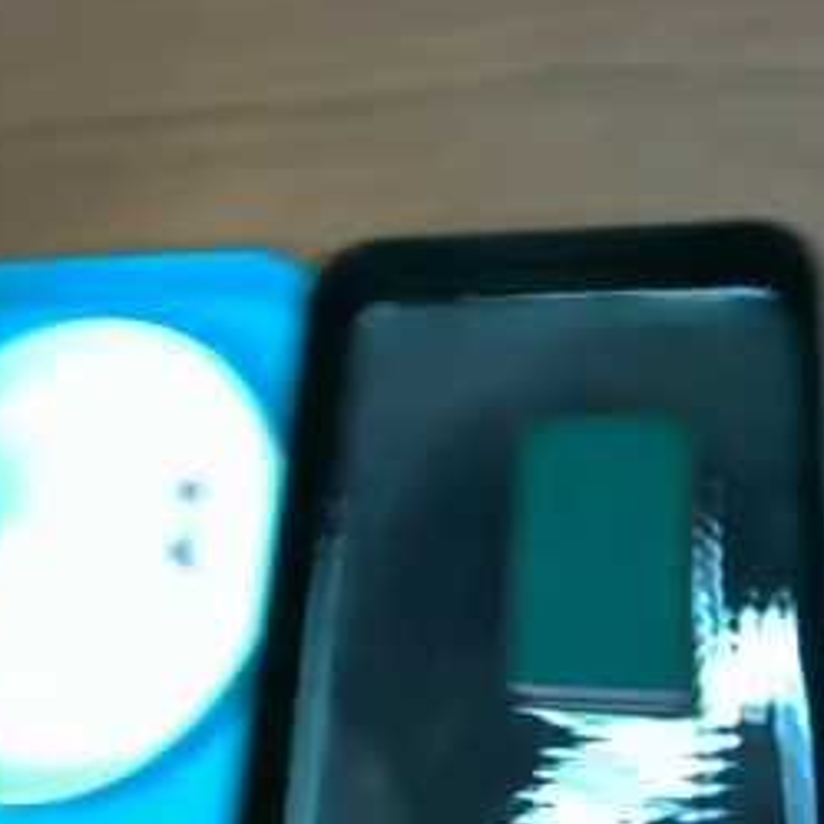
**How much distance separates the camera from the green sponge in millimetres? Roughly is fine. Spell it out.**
three hundred fifty-one millimetres

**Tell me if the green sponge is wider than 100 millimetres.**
no

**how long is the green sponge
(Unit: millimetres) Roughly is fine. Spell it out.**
ninety-six millimetres

